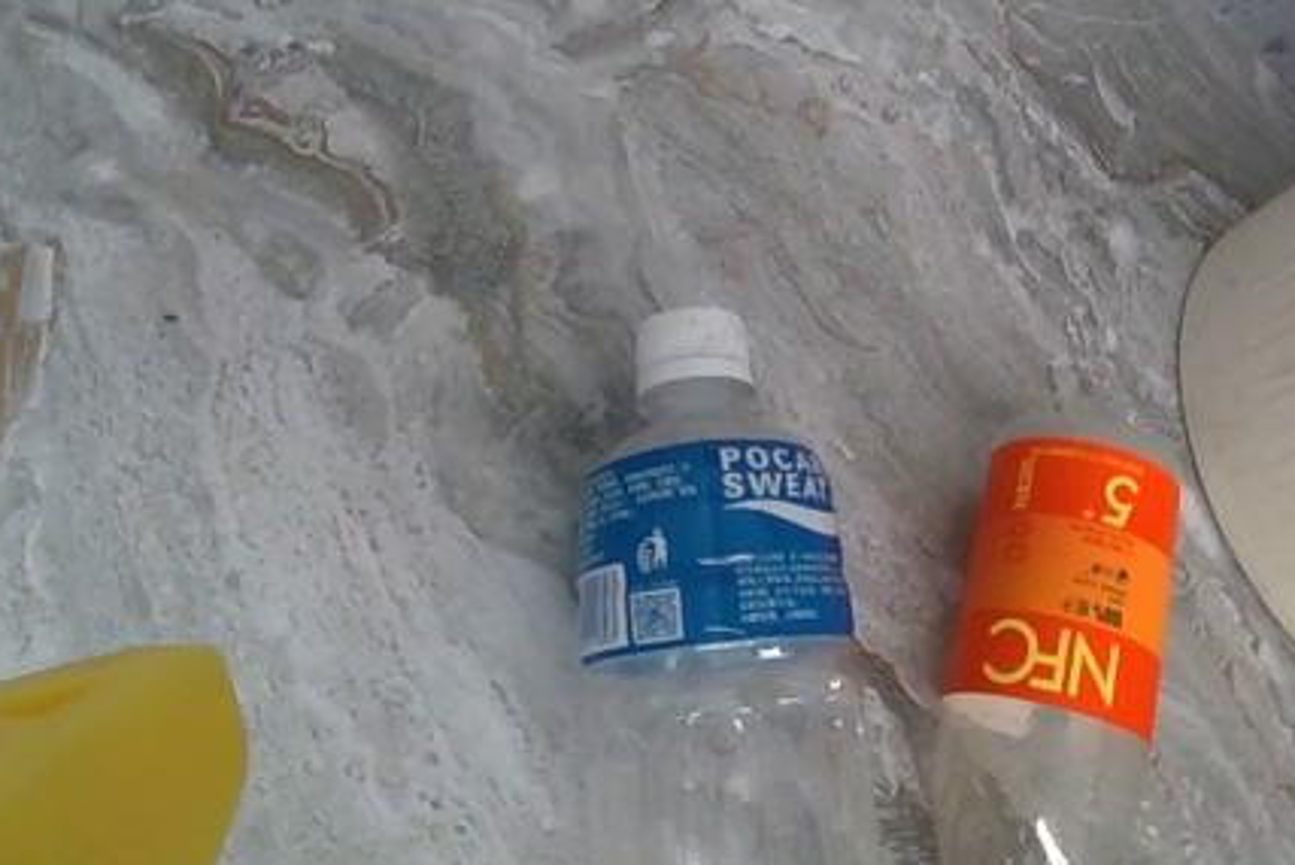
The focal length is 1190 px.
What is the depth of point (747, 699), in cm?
31.9
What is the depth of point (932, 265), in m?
0.422
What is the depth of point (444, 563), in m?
0.301
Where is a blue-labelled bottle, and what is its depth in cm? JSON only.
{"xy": [714, 556], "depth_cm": 27.4}
